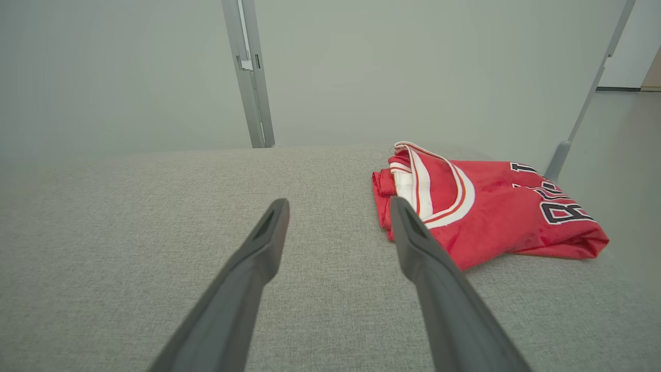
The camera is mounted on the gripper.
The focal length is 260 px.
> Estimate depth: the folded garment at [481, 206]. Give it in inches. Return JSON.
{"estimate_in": 10}
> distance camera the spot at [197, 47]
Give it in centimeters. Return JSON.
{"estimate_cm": 56}
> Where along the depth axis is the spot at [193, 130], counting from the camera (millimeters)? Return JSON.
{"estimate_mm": 670}
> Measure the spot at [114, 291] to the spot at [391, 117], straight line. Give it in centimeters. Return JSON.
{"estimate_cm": 64}
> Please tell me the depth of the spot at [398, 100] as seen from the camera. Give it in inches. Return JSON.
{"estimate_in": 26}
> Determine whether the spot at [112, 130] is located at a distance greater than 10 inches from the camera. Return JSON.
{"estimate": true}
